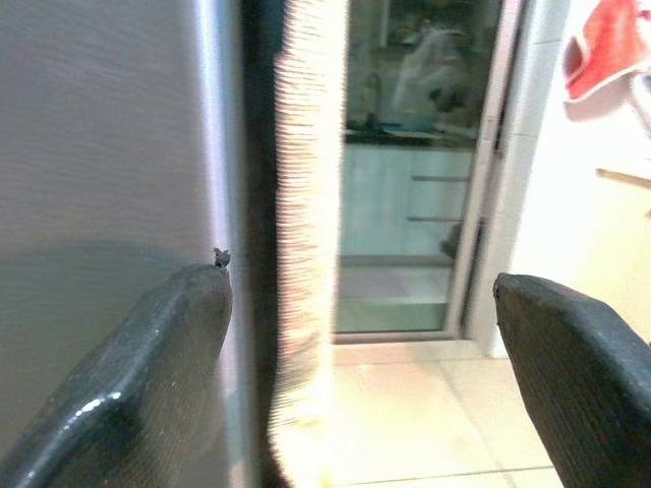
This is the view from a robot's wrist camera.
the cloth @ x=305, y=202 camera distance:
12.0 cm.
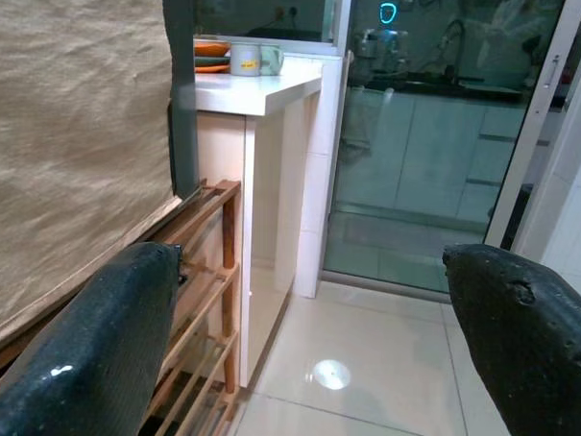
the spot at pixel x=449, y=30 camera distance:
109.9 cm.
